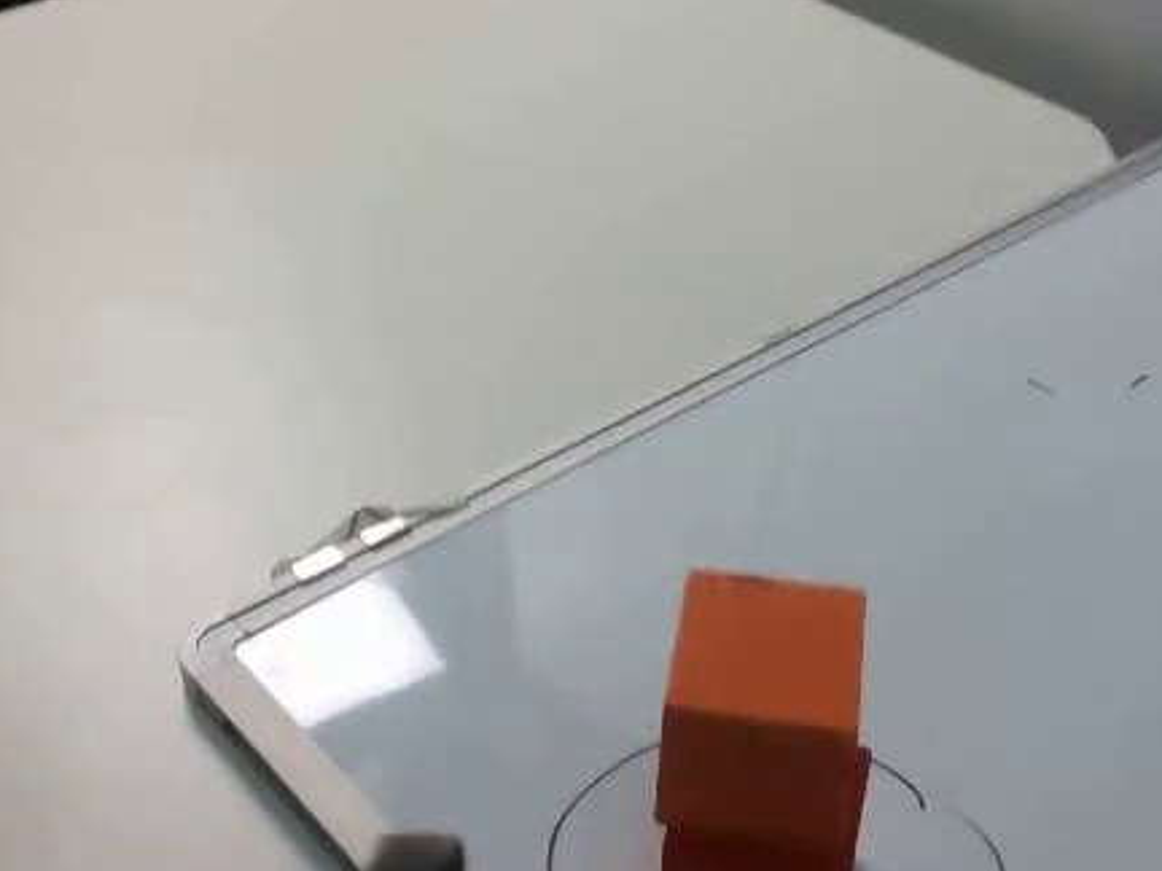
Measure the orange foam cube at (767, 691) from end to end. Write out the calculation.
True size ≈ 6.9 cm
Edges: (750, 838), (781, 581)
Size in the image = √((781 - 750)² + (838 - 581)²) = 259 px
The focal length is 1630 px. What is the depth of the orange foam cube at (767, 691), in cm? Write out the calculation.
Depth = focal length × true size / size in the image = 1630 × 6.9 / 259 = 43.4 cm
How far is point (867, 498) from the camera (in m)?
0.63
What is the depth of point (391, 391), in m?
0.69
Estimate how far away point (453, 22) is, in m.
0.97
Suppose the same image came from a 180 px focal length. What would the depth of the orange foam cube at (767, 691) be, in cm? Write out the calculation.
Depth = focal length × true size / size in the image = 180 × 6.9 / 259 = 4.8 cm
